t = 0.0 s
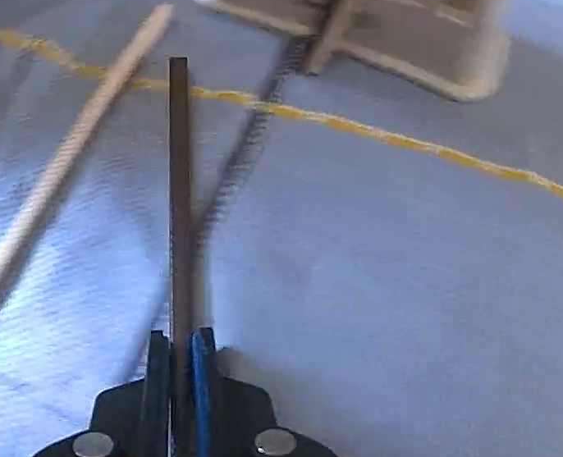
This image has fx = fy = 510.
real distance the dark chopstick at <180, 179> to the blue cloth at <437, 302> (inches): 3.4
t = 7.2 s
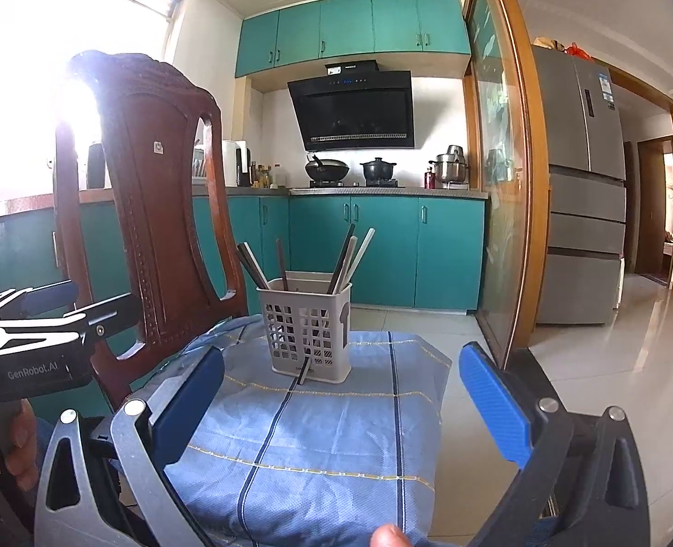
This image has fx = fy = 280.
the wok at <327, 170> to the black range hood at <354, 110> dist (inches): 20.8
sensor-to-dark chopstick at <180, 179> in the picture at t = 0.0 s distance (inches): 6.2
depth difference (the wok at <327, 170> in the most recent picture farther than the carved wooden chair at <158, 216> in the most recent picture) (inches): 57.2
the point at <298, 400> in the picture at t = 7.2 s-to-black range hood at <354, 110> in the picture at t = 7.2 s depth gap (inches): 56.9
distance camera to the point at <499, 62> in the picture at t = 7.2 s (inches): 37.6
